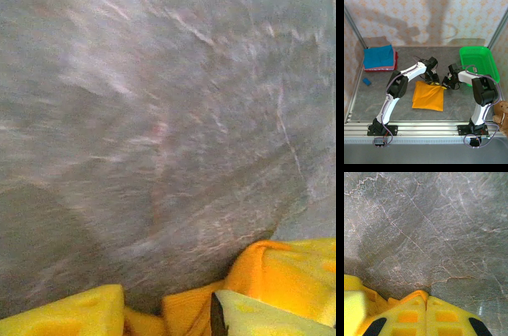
[request] If the jaws kept going straight ahead, would they pass within 0.36 inches of the orange shirt at (x=176, y=320)? Answer yes or no.
[reply] No
[request] how far do I still have to push forward to be even with the orange shirt at (x=176, y=320)
[reply] 0.6 inches along the approach axis.
